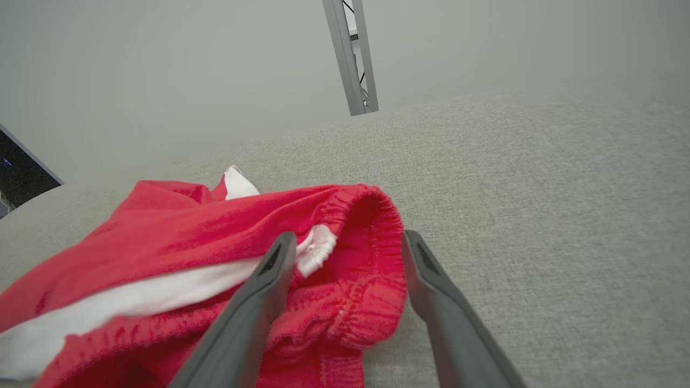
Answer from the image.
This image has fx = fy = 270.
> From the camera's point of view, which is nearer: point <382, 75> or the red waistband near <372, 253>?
the red waistband near <372, 253>
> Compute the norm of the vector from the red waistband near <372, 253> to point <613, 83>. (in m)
approx. 0.305 meters
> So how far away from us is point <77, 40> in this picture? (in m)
approx. 0.554 meters
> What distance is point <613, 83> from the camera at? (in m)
approx. 0.242 meters
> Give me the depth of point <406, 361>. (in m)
approx. 0.114 meters
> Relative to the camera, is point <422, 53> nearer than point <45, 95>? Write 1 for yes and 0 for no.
1
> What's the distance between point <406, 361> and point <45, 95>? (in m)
approx. 1.020 meters
